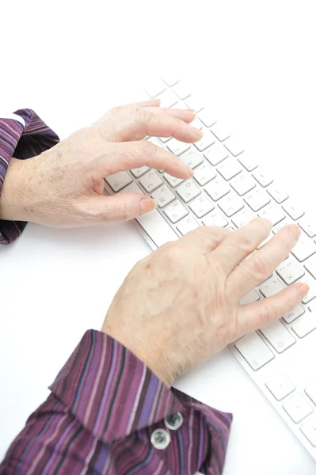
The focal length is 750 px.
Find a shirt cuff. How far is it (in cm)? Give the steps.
Pixel: (134, 400)
Endpoints: (64, 366), (226, 446)
Size in the image = √((226 − 64)² + (446 − 366)²) = 181 px
Real size ≈ 11.5 cm
Depth = focal length × real size ÷ size in the image = 750 × 11.5 ÷ 181 = 47.7 cm
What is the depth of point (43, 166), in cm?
57.0
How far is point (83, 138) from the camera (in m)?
0.558
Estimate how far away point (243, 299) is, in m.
0.519
